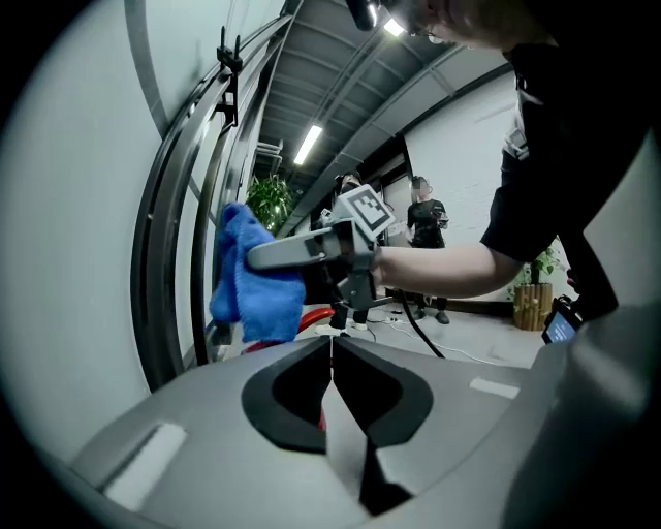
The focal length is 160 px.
Q1. Tell me the distance between the camera and the spot at pixel (437,191).
A: 1.43 metres
B: 2.06 metres
A1. B: 2.06 metres

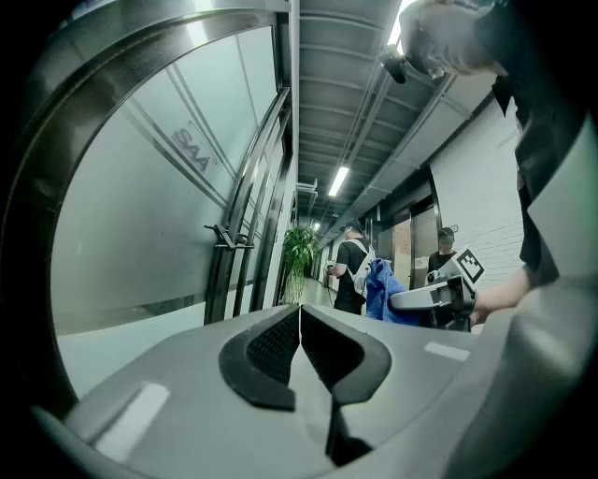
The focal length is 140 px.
Q2. Tell me the distance between the camera and the spot at pixel (339,186).
A: 6.79 metres
B: 3.33 metres
A2. B: 3.33 metres

